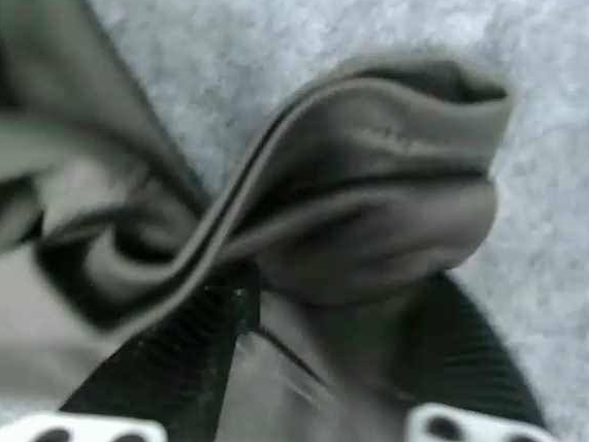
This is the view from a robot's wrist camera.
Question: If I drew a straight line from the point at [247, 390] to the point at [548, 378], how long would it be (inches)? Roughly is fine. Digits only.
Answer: 4

